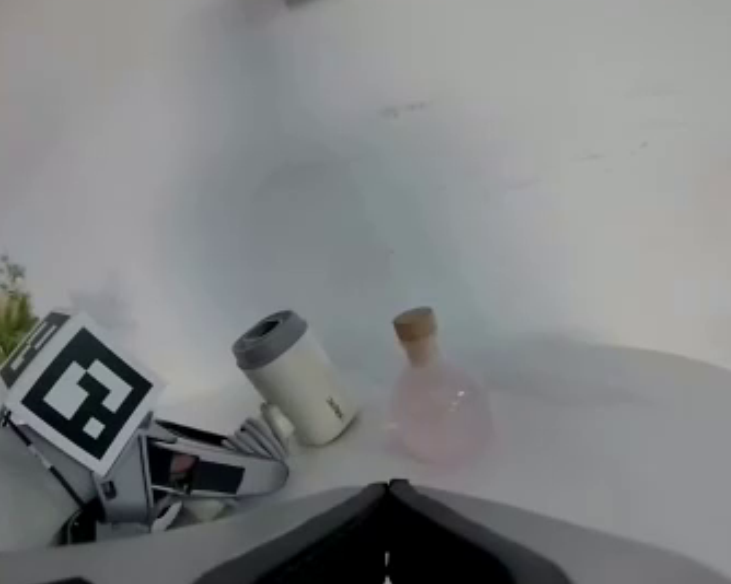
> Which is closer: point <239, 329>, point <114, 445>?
I'd say point <114, 445>.
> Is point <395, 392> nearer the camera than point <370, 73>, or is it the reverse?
That's point <395, 392>.
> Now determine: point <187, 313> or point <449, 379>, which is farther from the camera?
Point <187, 313>, by depth.
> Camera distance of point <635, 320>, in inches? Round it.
It's about 18 inches away.
